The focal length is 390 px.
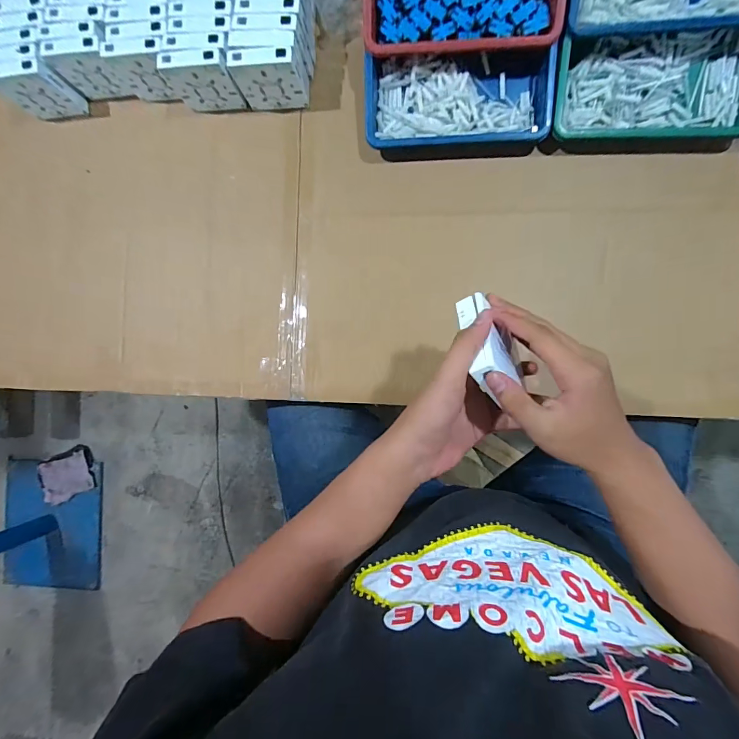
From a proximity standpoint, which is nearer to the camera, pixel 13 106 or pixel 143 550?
pixel 13 106

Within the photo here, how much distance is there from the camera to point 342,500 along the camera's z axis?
0.33 meters

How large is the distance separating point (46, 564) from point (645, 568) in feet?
5.76

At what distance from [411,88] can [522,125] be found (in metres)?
0.15

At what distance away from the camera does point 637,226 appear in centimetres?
49.5

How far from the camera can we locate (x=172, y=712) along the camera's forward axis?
0.24 metres

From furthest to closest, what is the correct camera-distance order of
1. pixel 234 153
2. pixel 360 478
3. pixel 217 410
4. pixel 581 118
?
pixel 217 410
pixel 234 153
pixel 581 118
pixel 360 478

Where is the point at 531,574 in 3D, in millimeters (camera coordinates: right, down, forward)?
(117, 148, 283)

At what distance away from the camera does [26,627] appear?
138.8 centimetres

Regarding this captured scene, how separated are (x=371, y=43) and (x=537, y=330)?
0.44m

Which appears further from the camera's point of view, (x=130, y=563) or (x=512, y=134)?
(x=130, y=563)

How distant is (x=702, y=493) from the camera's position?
1180 millimetres

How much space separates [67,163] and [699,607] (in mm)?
934

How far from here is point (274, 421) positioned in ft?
2.05

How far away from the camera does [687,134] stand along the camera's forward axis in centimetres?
49.2

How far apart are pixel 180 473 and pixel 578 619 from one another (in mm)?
1341

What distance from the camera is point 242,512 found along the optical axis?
1.32 metres

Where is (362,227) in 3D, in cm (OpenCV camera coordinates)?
(-1.0, -20.8, 57.1)

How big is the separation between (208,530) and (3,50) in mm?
1244

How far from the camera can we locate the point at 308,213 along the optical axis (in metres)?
0.57

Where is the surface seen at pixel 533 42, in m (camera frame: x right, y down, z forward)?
(0.198, -0.396, 0.473)

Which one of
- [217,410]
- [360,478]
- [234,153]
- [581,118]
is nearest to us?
[360,478]

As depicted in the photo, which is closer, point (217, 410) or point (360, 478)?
point (360, 478)
